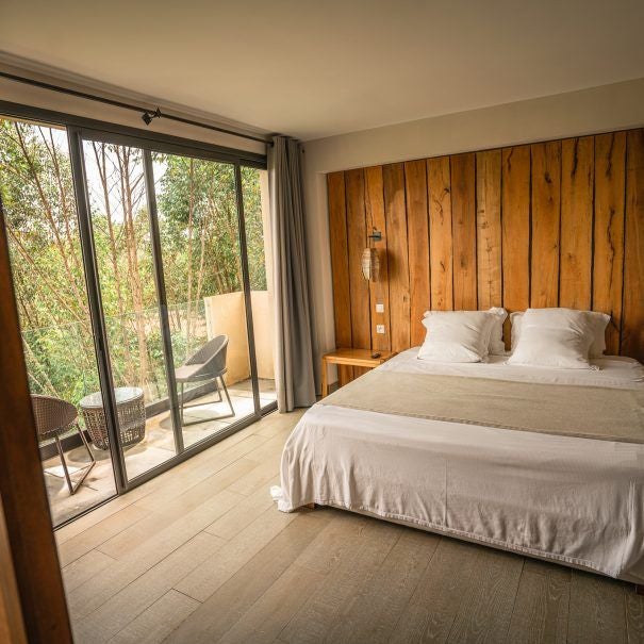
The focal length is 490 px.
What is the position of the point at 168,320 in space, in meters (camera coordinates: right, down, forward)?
(-1.04, -0.01, 3.30)

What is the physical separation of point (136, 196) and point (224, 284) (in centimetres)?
95

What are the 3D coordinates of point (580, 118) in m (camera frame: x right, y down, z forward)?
(1.74, -1.37, 3.27)

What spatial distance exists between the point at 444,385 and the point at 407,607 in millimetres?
1336

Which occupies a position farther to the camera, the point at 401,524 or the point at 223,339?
the point at 223,339

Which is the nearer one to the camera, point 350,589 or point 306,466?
point 350,589

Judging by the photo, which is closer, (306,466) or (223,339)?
(306,466)

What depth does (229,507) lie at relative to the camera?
280 centimetres

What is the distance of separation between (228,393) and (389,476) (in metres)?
1.89

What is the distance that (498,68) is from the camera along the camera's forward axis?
2.78 m

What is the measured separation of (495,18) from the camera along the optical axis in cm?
215

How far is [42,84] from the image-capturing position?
2430 mm

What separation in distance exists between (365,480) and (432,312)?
6.02ft

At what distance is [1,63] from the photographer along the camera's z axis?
2.29 m

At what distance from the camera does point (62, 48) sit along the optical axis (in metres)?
2.22

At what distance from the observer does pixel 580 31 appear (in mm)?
2324

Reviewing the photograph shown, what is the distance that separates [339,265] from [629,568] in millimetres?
3182

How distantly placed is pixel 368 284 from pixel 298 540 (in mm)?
2471

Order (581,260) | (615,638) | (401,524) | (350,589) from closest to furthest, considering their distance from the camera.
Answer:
1. (615,638)
2. (350,589)
3. (401,524)
4. (581,260)

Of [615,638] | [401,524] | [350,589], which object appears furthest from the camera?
[401,524]

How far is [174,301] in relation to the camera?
335 centimetres

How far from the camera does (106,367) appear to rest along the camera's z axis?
9.38 ft

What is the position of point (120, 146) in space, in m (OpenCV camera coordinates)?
(-1.23, -1.08, 2.98)
